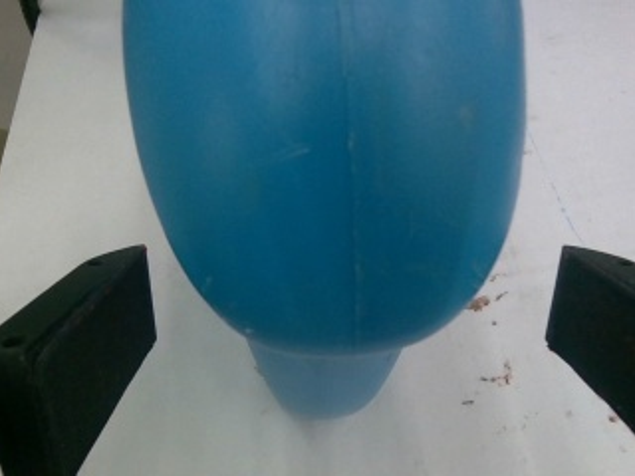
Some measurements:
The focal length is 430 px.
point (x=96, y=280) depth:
75mm
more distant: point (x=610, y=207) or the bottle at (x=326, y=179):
point (x=610, y=207)
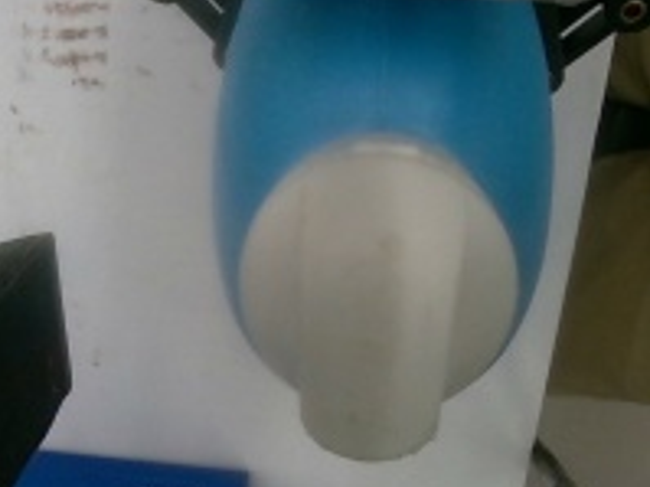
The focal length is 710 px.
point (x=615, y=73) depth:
460mm
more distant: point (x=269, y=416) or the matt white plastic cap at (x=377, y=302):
point (x=269, y=416)
